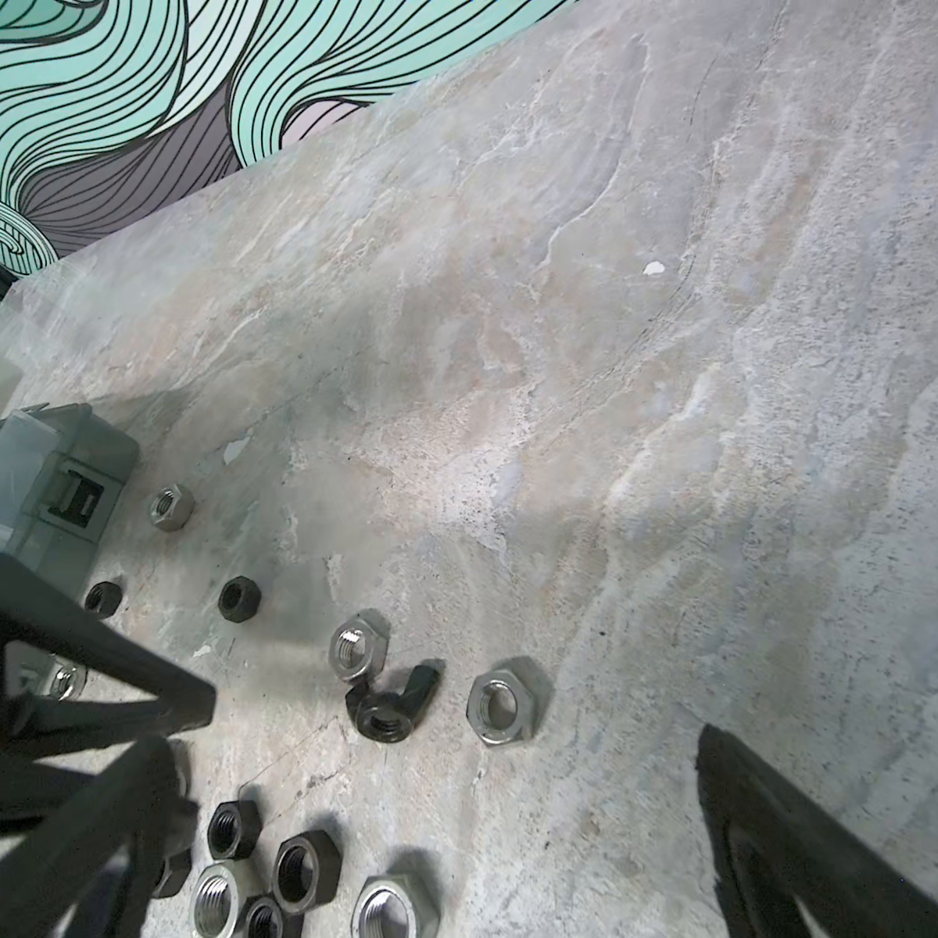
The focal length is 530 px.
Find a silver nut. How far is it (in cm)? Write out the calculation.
Position in the image: (500, 701)
Edge pixels: (467, 715), (534, 698)
Span in the image = sqrt((534 - 467)^2 + (715 - 698)^2) = 69 px
True span: about 2.3 cm
Distance = focal length * true span / span in the image = 530 * 2.3 / 69 = 17.7 cm
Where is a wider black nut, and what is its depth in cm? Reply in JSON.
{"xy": [234, 825], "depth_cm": 20.8}
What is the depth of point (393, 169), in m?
0.38
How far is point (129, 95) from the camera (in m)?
0.51
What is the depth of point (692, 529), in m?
0.18
